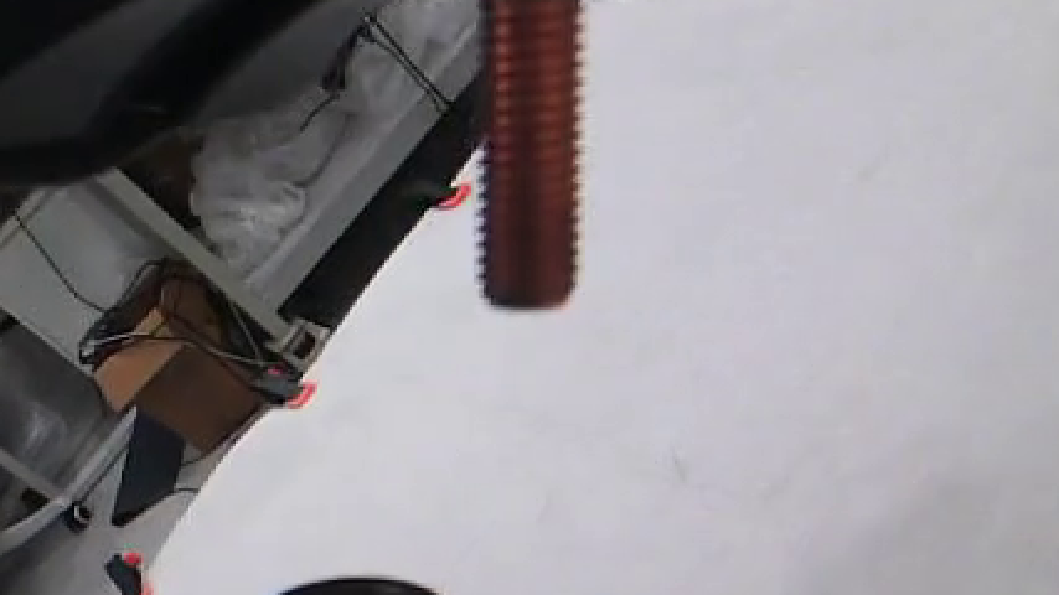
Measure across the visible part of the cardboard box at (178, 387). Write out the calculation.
Actual size ≈ 29.4 cm
Edge pixels: (136, 308), (209, 446)
Apparent size = √((209 − 136)² + (446 − 308)²) = 156 px
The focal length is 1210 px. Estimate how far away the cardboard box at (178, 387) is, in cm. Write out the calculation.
Distance = focal length × actual size ÷ apparent size = 1210 × 29.4 ÷ 156 = 228.0 cm
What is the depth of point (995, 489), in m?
0.355
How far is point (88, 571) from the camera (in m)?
2.344
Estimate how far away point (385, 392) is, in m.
0.644
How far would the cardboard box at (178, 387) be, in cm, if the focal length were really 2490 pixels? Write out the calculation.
Distance = focal length × actual size ÷ apparent size = 2490 × 29.4 ÷ 156 = 469.3 cm
